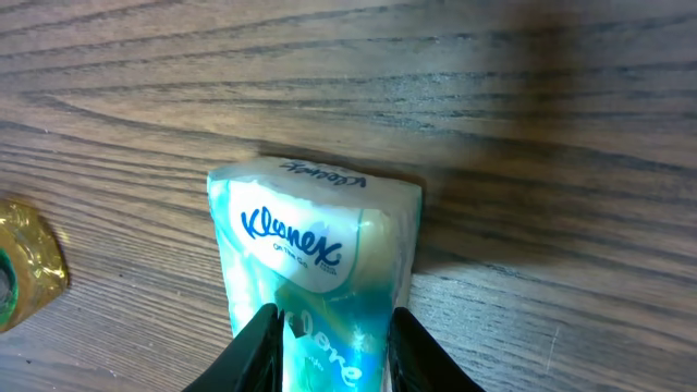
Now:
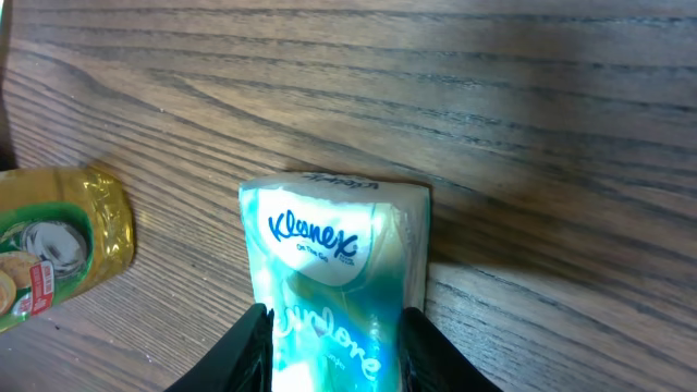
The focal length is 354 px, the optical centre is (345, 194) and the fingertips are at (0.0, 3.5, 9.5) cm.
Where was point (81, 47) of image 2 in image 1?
out of view
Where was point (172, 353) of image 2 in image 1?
[130, 363]
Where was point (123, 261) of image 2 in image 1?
[59, 285]
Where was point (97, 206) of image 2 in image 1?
[15, 237]
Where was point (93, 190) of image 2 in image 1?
[8, 222]
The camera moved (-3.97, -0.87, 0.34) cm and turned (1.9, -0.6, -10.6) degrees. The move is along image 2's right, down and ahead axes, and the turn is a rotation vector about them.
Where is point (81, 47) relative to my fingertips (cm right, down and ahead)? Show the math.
Same point in image 1: out of view, so can't triangulate
Estimated depth ≈ 15.0 cm
Right of the camera = (x - centre x) * depth / focal length = (81 - 345) * 15.0 / 354 = -11.2 cm
Down from the camera = (y - centre y) * depth / focal length = (47 - 194) * 15.0 / 354 = -6.2 cm
From the fingertips = (right, down, depth) - fingertips = (-11.2, -6.2, 15.0) - (0.0, 3.5, 9.5) = (-11.2, -9.7, 5.5) cm
Would closing now pinch that exact spot? no
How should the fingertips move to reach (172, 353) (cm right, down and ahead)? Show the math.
Same point in image 1: (130, 363)
Lens distortion: small
With the camera's turn undone = (130, 363) rotated by (-1.9, 0.6, 10.6) degrees = (103, 334)
Parallax in x = 103 - 172 = -69 px
Pixels from centre = 103 - 345 = -242 px
Depth = (focal length * move right - pixels from centre * move ahead) / parallax = (354 * (-3.97) - (-242) * 0.34) / (-69) = (-1405.38 - (-82.28)) / (-69) = -1323.1 / (-69) = 19.2 cm
Right of the camera = (x - centre x) * depth / focal length = (172 - 345) * 19.2 / 354 = -9.4 cm
Down from the camera = (y - centre y) * depth / focal length = (353 - 194) * 19.2 / 354 = 8.6 cm
From the fingertips = (right, down, depth) - fingertips = (-9.4, 8.6, 19.2) - (0.0, 3.5, 9.5) = (-9.4, 5.1, 9.7) cm
Would closing now pinch that exact spot? no
